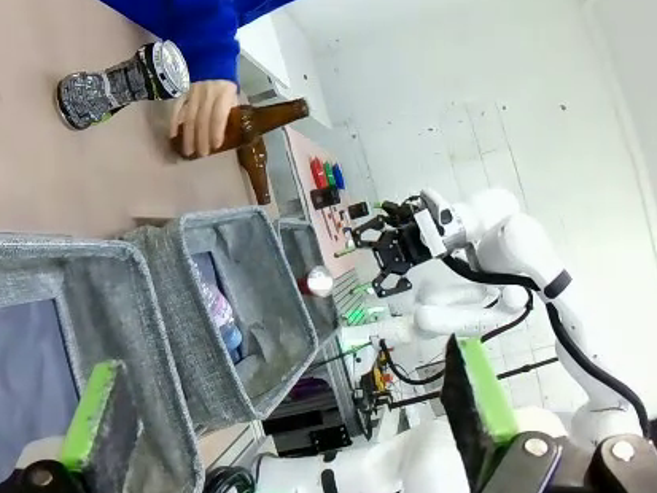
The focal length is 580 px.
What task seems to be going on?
Items such as bottles and cans seem to be getting sorted into bins.
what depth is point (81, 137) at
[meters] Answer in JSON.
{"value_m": 0.55}
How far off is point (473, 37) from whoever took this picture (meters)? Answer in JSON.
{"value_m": 3.25}
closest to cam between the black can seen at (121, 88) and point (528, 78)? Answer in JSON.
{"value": "black can seen at (121, 88)"}
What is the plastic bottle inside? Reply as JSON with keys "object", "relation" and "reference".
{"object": "plastic bottle", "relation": "in", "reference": "grey fabric bin"}
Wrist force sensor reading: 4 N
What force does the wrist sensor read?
4 N
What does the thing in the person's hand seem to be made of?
It seems to be made of brown glass.
